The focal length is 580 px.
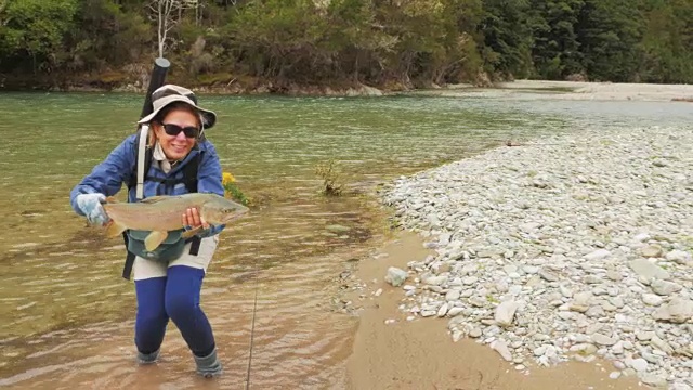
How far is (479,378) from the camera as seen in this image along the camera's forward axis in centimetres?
415

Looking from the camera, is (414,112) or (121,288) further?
(414,112)

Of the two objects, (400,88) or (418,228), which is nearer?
(418,228)

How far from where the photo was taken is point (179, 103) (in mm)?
3846

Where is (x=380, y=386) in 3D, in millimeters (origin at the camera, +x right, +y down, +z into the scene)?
(254, 1421, 4332)

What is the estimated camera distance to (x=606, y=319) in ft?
14.5

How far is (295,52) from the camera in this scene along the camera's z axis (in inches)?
2013

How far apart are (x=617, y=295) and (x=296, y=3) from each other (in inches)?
1909

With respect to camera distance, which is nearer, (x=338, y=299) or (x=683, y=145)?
(x=338, y=299)

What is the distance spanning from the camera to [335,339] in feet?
16.9

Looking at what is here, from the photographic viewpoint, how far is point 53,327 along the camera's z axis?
5.38 m

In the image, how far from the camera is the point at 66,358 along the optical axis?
4.80m

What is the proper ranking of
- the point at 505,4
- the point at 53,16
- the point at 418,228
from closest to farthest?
the point at 418,228 → the point at 53,16 → the point at 505,4

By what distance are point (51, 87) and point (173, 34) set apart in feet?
39.2

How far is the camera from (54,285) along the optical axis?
20.9 ft

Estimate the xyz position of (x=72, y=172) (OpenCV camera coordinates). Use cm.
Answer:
(-600, -49, 1274)

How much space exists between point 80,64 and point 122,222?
52.0m

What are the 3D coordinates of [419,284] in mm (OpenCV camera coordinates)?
(725, 887, 5781)

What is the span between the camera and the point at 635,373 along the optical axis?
3855 millimetres

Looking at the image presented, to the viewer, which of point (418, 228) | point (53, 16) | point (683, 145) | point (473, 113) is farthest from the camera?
point (53, 16)

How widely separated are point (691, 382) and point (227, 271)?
190 inches

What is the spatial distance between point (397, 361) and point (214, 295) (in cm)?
237

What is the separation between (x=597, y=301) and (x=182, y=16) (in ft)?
192
